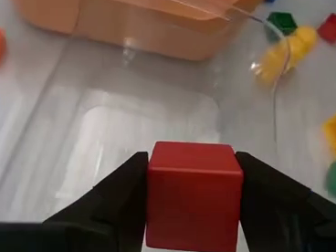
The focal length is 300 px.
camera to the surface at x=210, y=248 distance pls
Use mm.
99
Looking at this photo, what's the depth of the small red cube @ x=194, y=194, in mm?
93
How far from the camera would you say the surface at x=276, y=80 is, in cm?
36.4
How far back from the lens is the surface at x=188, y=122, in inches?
12.3
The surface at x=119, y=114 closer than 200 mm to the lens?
no
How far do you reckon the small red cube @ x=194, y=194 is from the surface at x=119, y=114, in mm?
210
